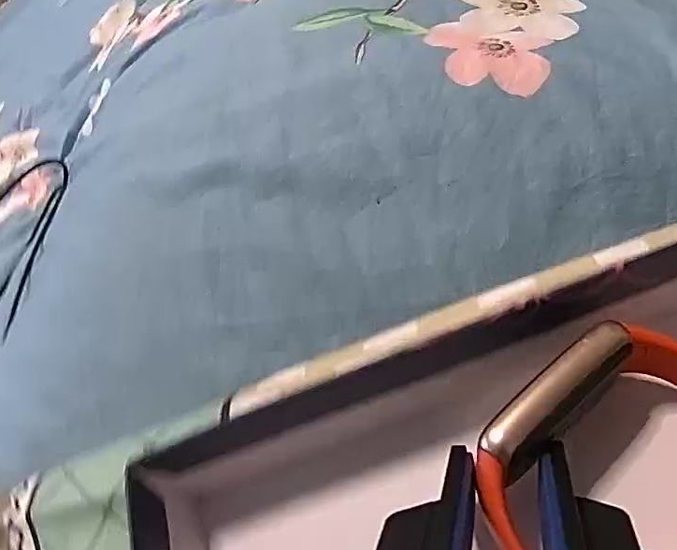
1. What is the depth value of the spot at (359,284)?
Around 29.8 cm.
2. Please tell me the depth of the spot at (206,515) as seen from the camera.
Around 14.7 cm.
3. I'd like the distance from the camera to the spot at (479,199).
Around 30.0 cm.
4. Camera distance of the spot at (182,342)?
Around 29.3 cm.
